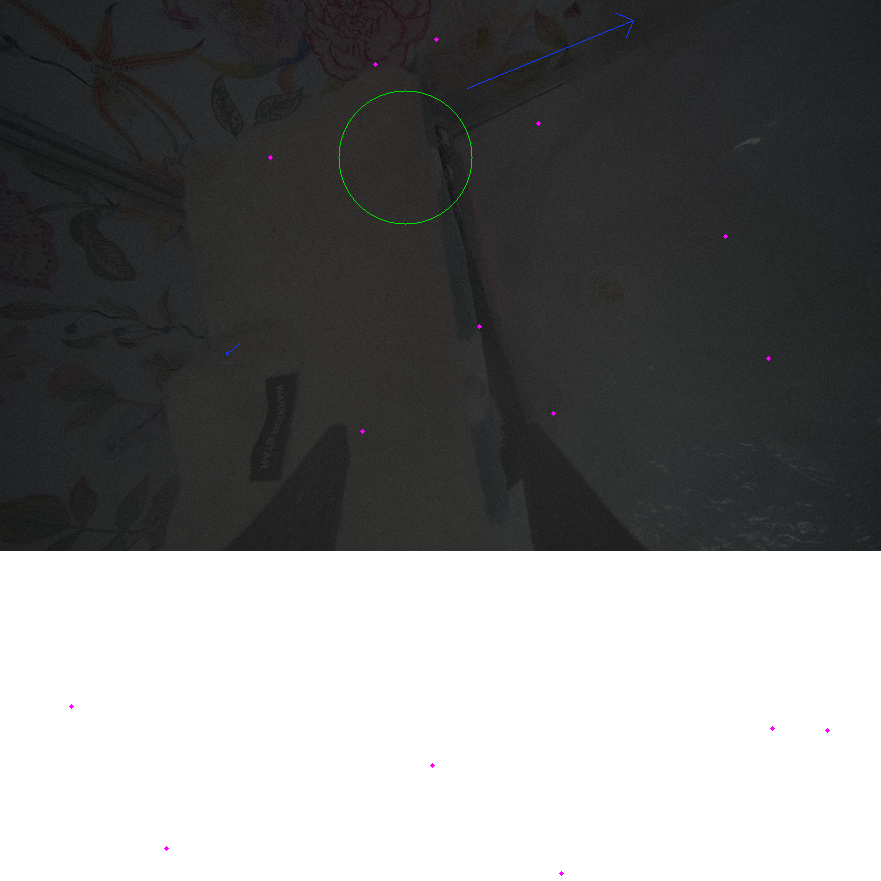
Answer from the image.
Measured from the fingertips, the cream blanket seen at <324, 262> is 14.5 centimeters away.
